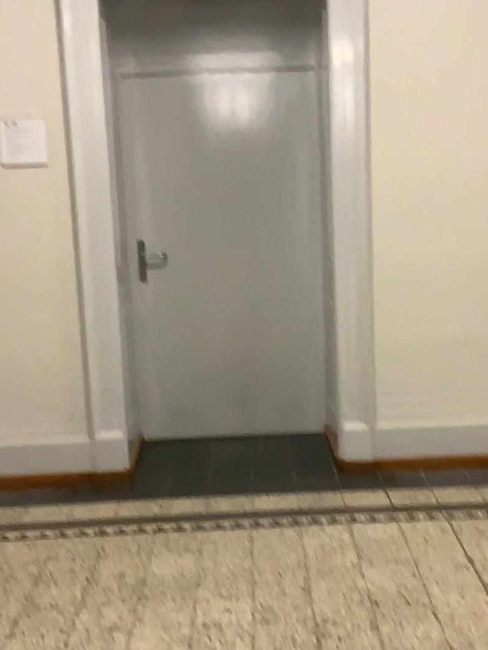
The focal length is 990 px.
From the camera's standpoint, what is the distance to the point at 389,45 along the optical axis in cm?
445

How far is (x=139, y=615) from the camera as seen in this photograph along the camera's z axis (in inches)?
133

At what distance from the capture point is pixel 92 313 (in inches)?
182

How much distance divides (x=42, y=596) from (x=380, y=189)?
2.31 metres

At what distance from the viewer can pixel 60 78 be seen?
4.44 metres

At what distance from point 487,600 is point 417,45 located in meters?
2.46

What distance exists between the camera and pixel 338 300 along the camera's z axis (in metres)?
4.61

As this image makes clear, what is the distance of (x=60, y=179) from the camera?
14.8ft

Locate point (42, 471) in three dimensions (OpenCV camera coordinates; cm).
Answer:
(-96, 70, 473)

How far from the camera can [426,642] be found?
3.09 meters

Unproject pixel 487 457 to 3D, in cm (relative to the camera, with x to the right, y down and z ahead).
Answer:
(116, 63, 473)

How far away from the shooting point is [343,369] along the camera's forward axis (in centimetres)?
465

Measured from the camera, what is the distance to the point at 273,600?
3427 millimetres

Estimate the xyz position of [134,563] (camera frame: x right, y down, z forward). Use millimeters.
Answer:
(-420, 919, 3833)
